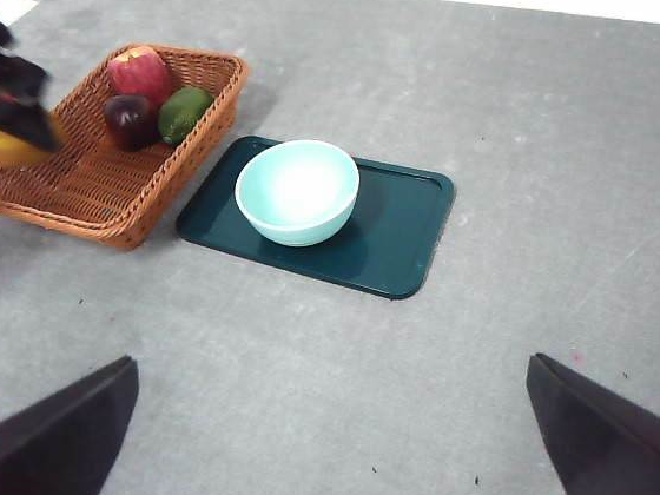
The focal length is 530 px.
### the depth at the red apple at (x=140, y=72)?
~62.7 cm

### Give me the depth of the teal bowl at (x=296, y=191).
~55.6 cm

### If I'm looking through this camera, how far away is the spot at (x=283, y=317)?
~48.8 cm

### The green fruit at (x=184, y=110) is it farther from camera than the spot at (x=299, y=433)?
yes

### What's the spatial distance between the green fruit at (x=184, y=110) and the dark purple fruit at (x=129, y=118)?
~6.2 cm

